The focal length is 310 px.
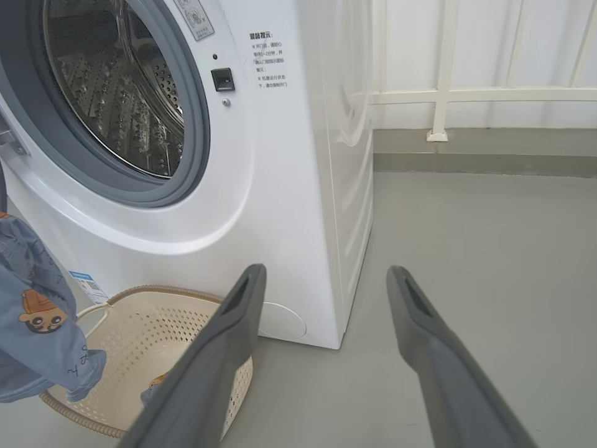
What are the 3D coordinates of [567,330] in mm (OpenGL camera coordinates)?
(450, -178, -471)

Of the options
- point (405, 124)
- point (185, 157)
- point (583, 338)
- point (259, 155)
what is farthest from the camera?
point (405, 124)

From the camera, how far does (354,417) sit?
0.434 meters

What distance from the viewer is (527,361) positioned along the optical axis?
44.6cm

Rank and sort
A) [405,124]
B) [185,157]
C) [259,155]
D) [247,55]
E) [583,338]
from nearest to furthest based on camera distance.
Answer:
[247,55], [259,155], [185,157], [583,338], [405,124]

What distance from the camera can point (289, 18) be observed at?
242 millimetres

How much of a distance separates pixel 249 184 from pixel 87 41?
15.97 inches

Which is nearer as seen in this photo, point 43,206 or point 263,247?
point 263,247

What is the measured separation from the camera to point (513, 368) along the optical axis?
0.441 meters

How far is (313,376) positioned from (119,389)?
34.3cm

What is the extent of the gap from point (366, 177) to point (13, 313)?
1.788 ft

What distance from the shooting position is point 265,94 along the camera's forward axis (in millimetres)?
286

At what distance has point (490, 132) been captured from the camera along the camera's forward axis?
0.974 m

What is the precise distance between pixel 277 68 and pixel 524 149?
904 millimetres

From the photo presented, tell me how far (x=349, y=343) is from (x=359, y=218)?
0.225 meters

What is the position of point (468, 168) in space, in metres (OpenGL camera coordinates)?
(0.519, 0.168, -0.896)

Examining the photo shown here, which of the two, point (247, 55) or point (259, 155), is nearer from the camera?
point (247, 55)

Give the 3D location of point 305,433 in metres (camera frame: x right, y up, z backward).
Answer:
(0.010, -0.299, -0.430)

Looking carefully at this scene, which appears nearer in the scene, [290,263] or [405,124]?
[290,263]

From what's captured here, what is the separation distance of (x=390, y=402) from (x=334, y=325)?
13.7cm

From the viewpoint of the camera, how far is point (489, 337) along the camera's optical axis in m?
0.489

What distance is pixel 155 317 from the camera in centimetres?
57.7

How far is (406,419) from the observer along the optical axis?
1.371 ft
